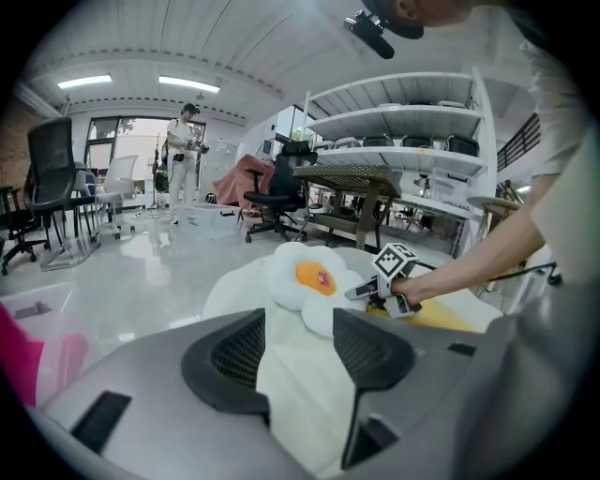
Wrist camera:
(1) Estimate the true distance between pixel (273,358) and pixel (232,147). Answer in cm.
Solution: 488.5 centimetres
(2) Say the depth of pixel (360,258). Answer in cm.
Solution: 64.2 centimetres
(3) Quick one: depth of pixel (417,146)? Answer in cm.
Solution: 91.1 centimetres
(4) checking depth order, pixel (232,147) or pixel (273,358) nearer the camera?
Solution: pixel (273,358)
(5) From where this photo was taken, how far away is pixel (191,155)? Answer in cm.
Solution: 146.6 centimetres
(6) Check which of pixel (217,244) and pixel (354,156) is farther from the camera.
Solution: pixel (354,156)
